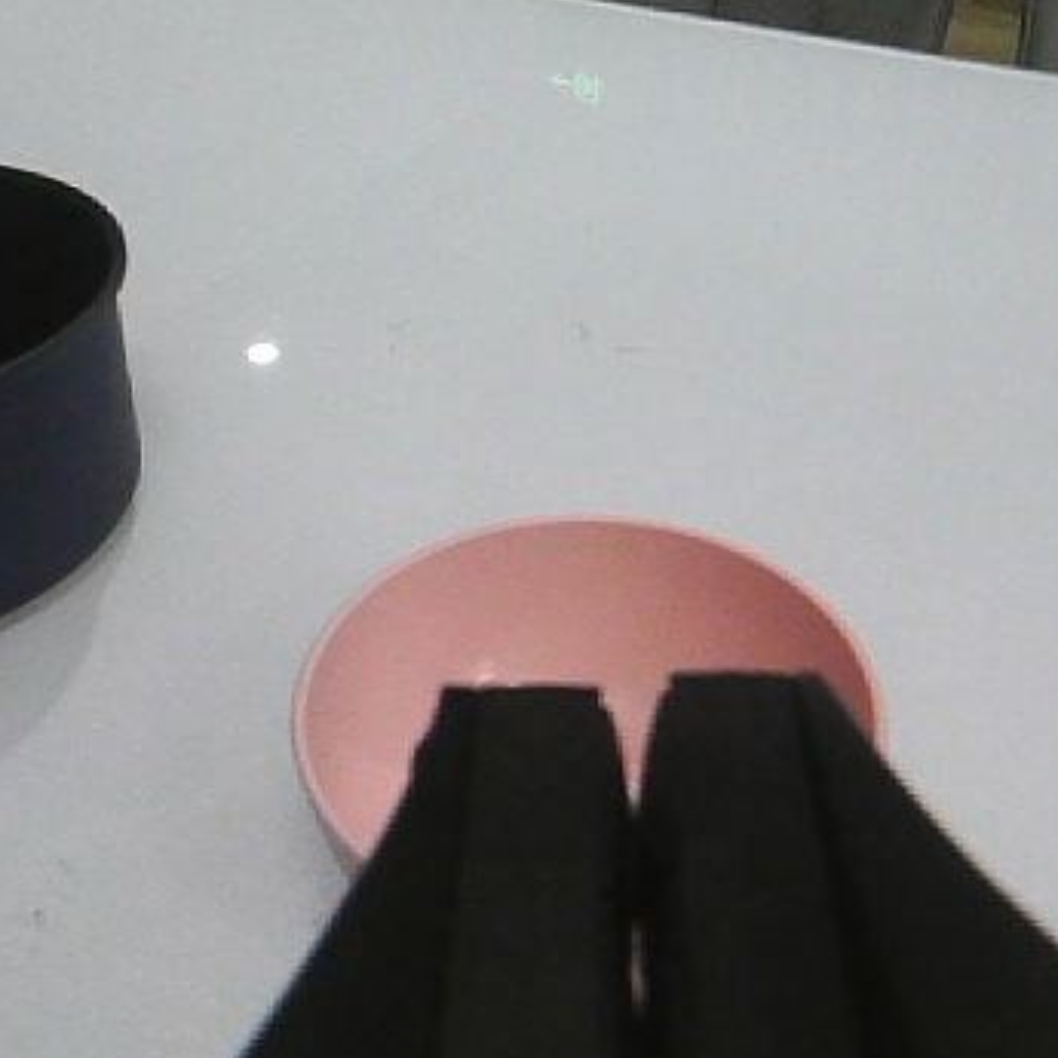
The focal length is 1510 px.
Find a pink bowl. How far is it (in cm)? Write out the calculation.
Position in the image: (602, 602)
Opposite edges: (296, 727), (817, 599)
Size in the image = √((817 - 296)² + (727 - 599)²) = 536 px
Physical size ≈ 13.3 cm
Depth = focal length · physical size / size in the image = 1510 · 13.3 / 536 = 37.5 cm
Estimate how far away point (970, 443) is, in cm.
54.2
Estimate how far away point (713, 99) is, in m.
0.822
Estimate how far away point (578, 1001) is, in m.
0.079
